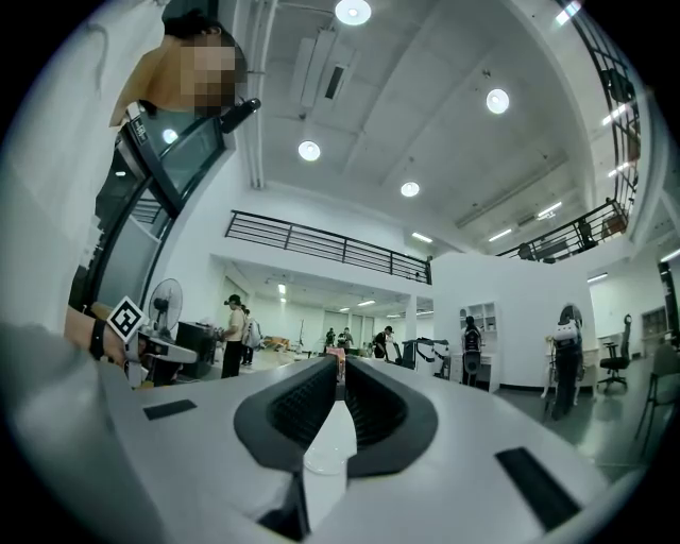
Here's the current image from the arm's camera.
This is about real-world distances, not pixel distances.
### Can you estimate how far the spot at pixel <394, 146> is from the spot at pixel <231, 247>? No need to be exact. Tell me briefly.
Roughly 16 ft in a straight line.

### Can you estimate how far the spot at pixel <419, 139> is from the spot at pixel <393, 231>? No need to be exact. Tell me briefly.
Roughly 9 ft in a straight line.

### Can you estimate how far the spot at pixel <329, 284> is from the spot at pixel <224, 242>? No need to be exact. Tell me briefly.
Roughly 9 ft in a straight line.

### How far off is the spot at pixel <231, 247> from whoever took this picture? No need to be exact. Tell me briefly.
10 ft or so.

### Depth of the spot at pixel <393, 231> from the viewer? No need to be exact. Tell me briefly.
Close to 17 ft.

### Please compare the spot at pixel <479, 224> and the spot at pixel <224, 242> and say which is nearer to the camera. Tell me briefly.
The spot at pixel <224, 242> is nearer.

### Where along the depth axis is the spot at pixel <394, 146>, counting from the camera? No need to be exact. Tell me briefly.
I'd say 12 ft.

